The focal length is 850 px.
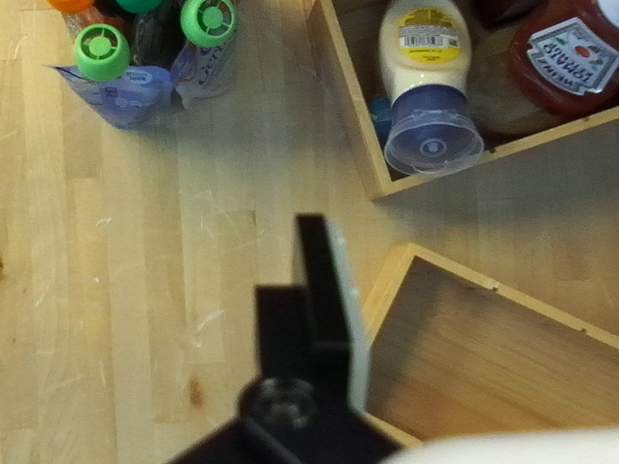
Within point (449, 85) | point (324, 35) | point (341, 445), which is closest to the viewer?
point (341, 445)

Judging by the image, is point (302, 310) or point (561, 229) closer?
point (302, 310)

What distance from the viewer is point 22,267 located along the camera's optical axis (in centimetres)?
61.5

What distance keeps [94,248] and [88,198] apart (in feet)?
0.126

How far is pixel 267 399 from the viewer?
0.106 metres

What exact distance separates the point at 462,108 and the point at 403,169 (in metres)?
0.056

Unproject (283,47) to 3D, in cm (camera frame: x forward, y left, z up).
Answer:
(64.3, 2.0, 14.0)

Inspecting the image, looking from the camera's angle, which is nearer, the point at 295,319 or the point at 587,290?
the point at 295,319

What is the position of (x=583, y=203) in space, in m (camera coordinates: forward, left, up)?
(0.667, -0.207, 0.021)

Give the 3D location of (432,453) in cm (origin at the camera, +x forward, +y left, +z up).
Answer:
(8.0, -1.1, -2.1)

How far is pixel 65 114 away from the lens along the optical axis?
62.2 centimetres

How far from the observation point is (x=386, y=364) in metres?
0.637

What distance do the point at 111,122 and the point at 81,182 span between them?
5.2 centimetres

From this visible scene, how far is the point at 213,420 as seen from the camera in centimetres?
62.9

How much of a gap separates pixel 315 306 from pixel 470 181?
55.5 cm

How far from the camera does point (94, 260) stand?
0.622 metres

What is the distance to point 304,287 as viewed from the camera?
0.123 metres

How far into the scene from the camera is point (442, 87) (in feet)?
1.816

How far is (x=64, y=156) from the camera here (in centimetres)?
62.2

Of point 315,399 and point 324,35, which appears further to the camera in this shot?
point 324,35

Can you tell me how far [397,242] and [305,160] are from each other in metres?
0.093

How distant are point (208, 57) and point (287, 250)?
6.57 inches

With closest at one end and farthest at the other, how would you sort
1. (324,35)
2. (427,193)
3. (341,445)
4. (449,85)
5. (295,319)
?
(341,445)
(295,319)
(449,85)
(324,35)
(427,193)
